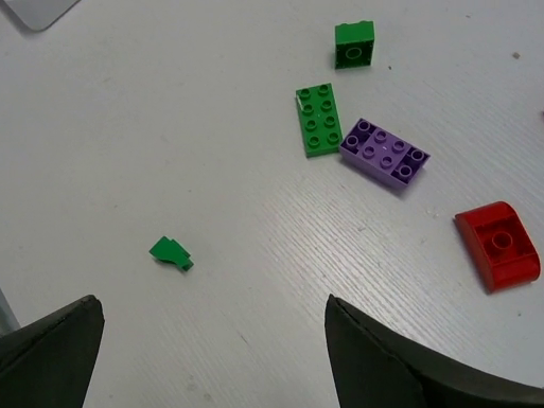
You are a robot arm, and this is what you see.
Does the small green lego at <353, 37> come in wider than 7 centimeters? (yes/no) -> no
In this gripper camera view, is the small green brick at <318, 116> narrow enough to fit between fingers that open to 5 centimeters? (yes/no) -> yes
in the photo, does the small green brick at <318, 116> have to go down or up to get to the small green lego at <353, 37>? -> up
